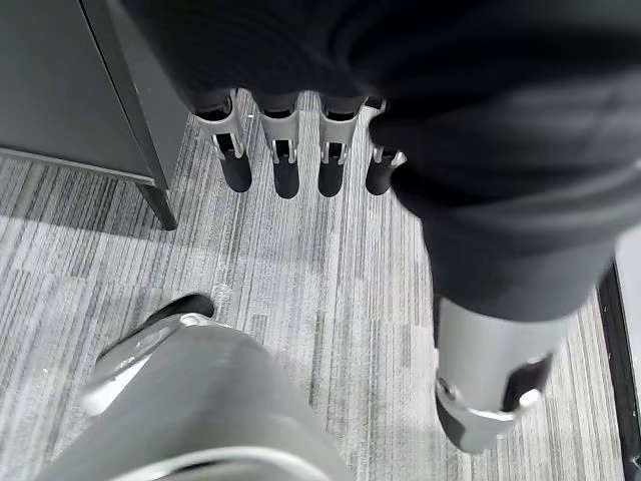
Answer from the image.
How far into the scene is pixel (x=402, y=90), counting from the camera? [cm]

6.1 cm.

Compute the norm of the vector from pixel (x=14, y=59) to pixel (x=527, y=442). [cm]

101.6 cm.

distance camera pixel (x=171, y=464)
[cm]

12.4 cm.

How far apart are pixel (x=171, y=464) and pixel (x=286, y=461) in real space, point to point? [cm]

4.7 cm.

